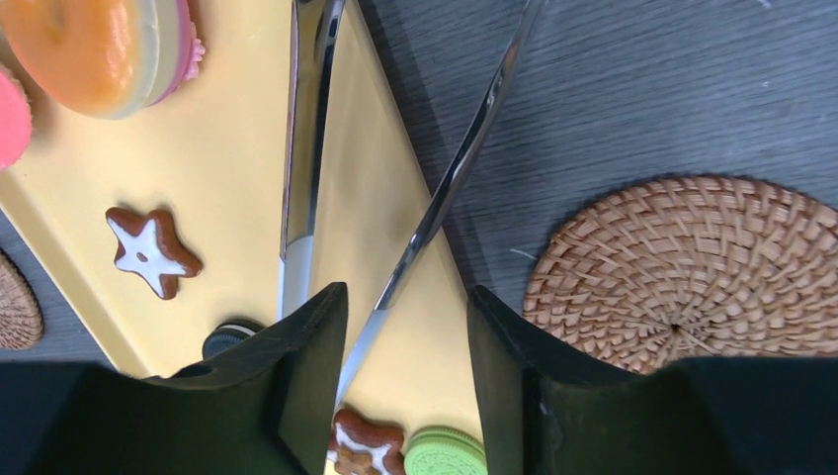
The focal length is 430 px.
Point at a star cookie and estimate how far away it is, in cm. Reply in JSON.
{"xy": [152, 256], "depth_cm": 20.0}
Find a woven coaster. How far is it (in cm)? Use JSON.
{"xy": [685, 271], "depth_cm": 13.6}
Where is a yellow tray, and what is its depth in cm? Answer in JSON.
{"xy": [187, 157], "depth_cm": 18.1}
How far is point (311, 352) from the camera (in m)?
0.097
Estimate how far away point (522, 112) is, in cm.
13.6
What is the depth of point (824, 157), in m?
0.117
